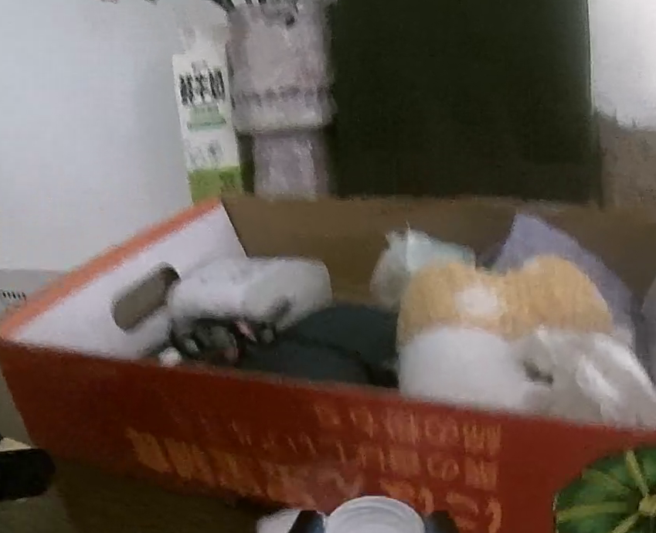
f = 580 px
> Quick one: the spot at (127, 88) or the orange box @ (297, 449), which is farther out from the camera?
The spot at (127, 88) lies farther out.
> In this picture, how far from the camera is the spot at (285, 387) in inches?
Estimated at 7.1 inches.
> Okay, the spot at (76, 498) versus the spot at (70, 25): which one's closer to the camera?
Should be the spot at (76, 498).
> Give an estimate of the distance between the spot at (285, 387) and the orange box @ (297, 449). Report lengths in inches.
Best guess: 1.1 inches.
